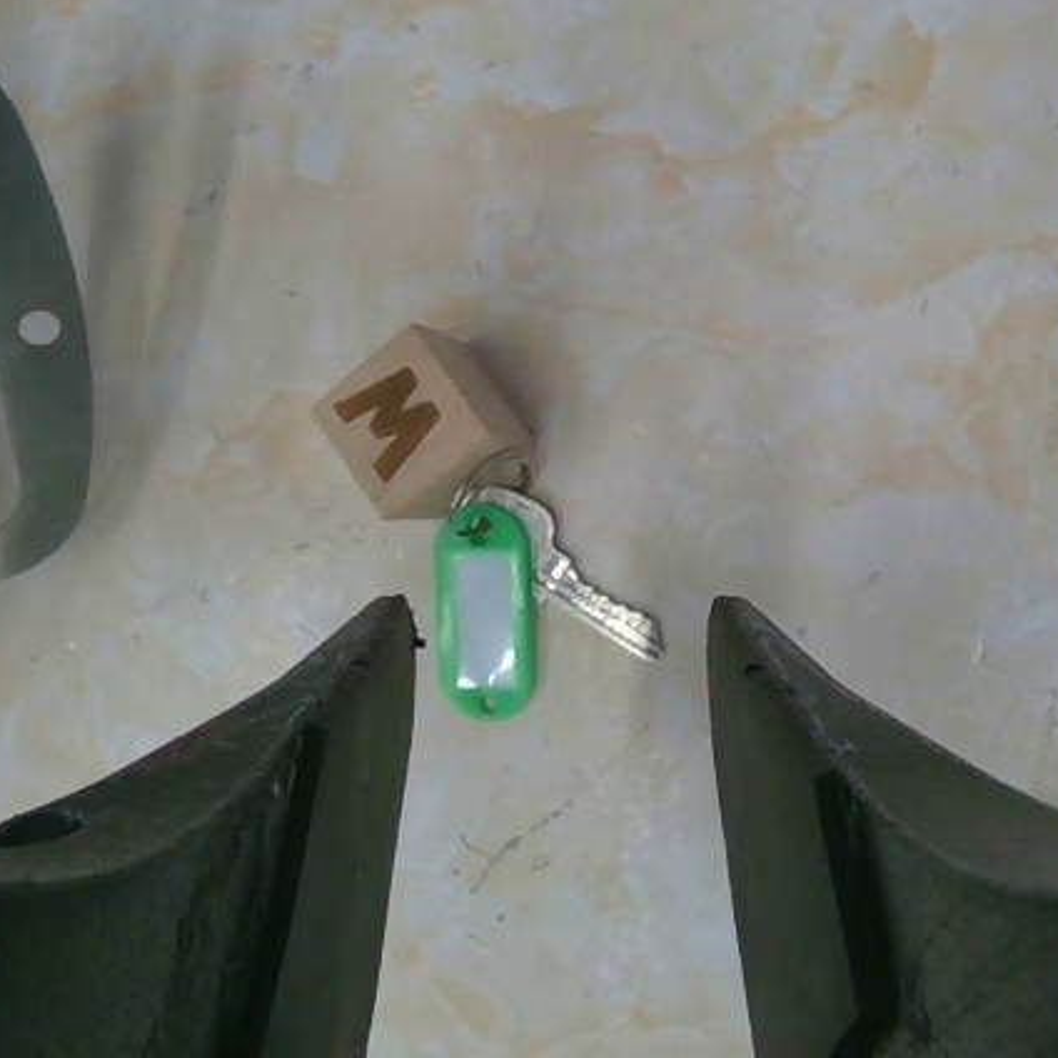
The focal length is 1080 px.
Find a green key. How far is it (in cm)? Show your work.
Pixel: (482, 547)
Edge pixels: (481, 504), (492, 718)
Size in the image = sqrt((492 - 481)**2 + (718 - 504)**2) = 214 px
Actual size ~ 4.8 cm
Distance = focal length * actual size / size in the image = 1080 * 4.8 / 214 = 24.2 cm
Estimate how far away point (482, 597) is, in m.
0.24
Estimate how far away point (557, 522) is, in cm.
24.2
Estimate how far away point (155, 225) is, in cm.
27.0
